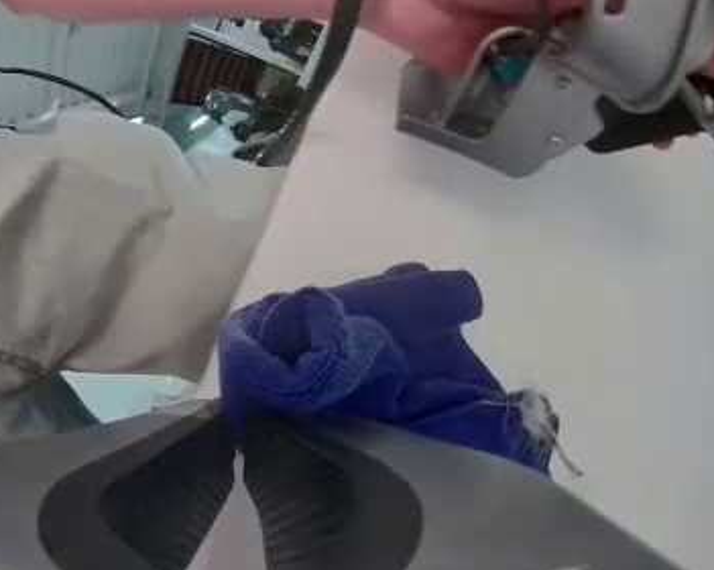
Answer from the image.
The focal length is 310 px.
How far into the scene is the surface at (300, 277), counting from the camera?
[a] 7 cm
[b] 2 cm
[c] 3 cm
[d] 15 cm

[d]

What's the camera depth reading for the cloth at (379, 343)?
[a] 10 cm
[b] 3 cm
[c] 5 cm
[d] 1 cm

[a]

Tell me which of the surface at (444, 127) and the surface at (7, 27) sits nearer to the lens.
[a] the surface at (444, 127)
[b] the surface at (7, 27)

[a]

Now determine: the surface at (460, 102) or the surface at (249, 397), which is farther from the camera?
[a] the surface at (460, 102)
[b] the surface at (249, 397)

[a]

